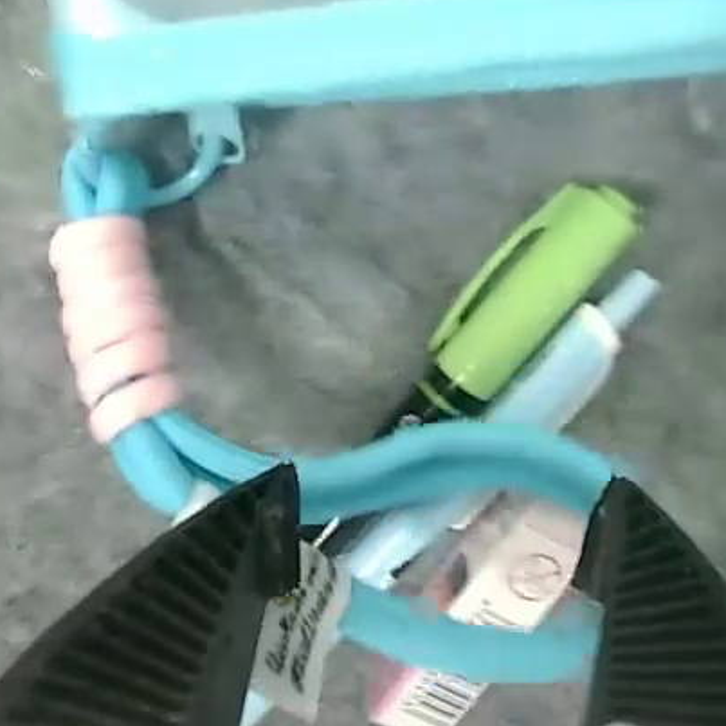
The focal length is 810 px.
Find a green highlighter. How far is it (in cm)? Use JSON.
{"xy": [561, 249], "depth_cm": 13.5}
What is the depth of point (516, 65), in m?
0.107
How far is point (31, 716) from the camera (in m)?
0.081
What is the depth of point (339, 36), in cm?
10.1
